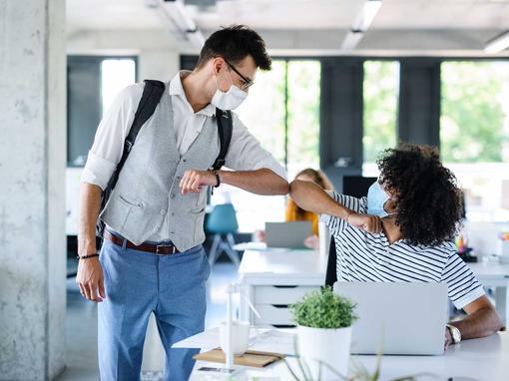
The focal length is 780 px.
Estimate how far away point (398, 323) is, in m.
2.053
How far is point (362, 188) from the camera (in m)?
3.479
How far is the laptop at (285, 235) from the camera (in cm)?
500.0
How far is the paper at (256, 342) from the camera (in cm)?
204.1
